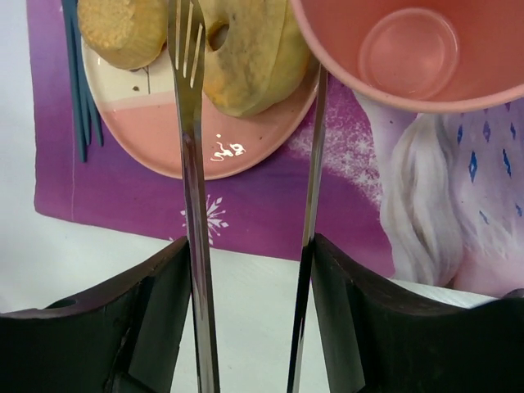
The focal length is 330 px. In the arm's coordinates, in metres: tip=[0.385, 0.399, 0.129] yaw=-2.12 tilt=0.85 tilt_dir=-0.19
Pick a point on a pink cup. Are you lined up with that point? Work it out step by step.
Pink cup: pixel (409, 49)
Spot straight below the gripper: (300, 215)
Error right in the picture: about 0.068 m
Error up in the picture: about 0.102 m
Picture right, in the arm's axes = (cos(yaw), sin(yaw)) = (cos(-2.12), sin(-2.12)) = (-0.522, -0.853)
Picture up, in the arm's axes = (-sin(yaw), cos(yaw)) = (0.853, -0.522)
Move = error right * picture right + error up * picture up = 0.068 * (-0.522, -0.853) + 0.102 * (0.853, -0.522) = (0.052, -0.111) m
Goal = tip + move = (0.385, 0.399) + (0.052, -0.111) = (0.437, 0.288) m
Length of the move = sqrt(0.052^2 + (-0.111)^2) = 0.123 m
Lined up (within 0.02 m)? 0.123 >= 0.02, so no
